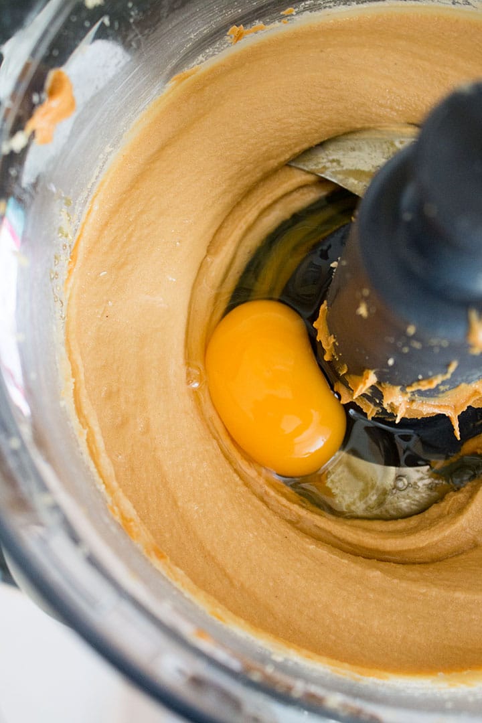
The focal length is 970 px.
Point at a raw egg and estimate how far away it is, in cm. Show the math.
Position in the image: (273, 389)
Endpoints: (235, 307), (310, 472)
Span in pixels = √((310 - 235)² + (472 - 307)²) = 181 px
Physical span ≈ 4.5 cm
Depth = focal length · physical span / span in pixels = 970 · 4.5 / 181 = 24.1 cm
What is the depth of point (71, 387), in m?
0.23
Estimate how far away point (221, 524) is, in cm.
23.2
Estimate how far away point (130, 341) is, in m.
0.24
